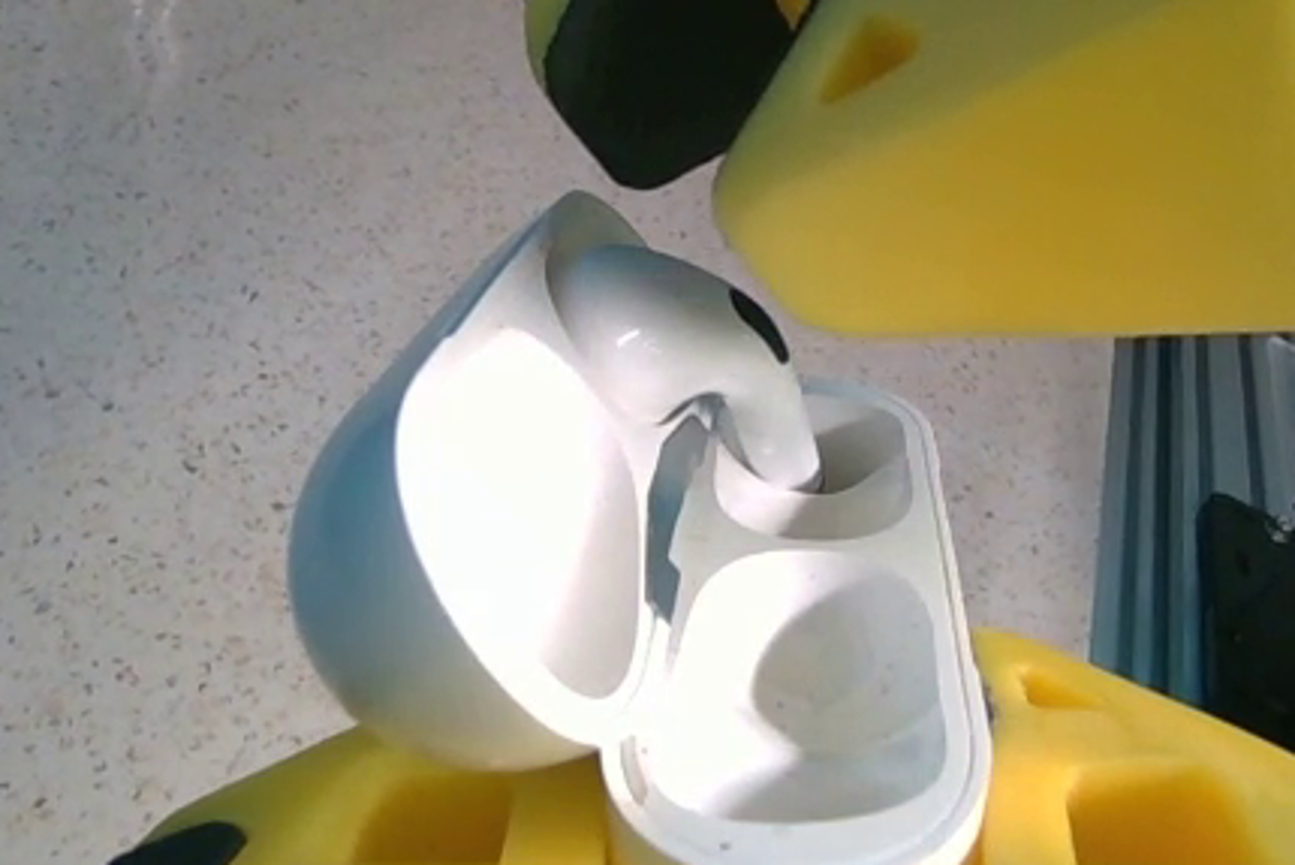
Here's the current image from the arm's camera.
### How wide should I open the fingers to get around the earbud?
Looks like 1.1 cm.

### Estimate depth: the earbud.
Maybe 8.2 cm.

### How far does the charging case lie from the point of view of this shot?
6.7 cm from the camera.

